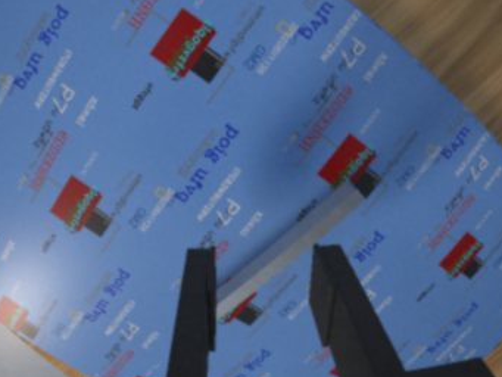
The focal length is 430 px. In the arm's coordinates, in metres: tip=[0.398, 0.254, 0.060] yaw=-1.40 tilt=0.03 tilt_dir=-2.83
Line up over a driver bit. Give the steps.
Driver bit: at (289, 248)
Spot straight below the gripper: (257, 236)
Offset right in the image ≈ 0.008 m
Offset up in the image ≈ 0.001 m
Image right, in the arm's axes = (cos(yaw), sin(yaw)) = (cos(-1.40), sin(-1.40)) = (0.170, -0.985)
Image up, in the arm's axes = (-sin(yaw), cos(yaw)) = (0.985, 0.170)
Move = offset right · image right + offset up · image up = 0.008 · (0.170, -0.985) + 0.001 · (0.985, 0.170) = (0.002, -0.008) m
New position = tip + move = (0.398, 0.254) + (0.002, -0.008) = (0.400, 0.246) m
Distance to move = √(0.002² + (-0.008)²) = 0.008 m
Lined up already (within 0.02 m)? 0.008 < 0.02, so yes
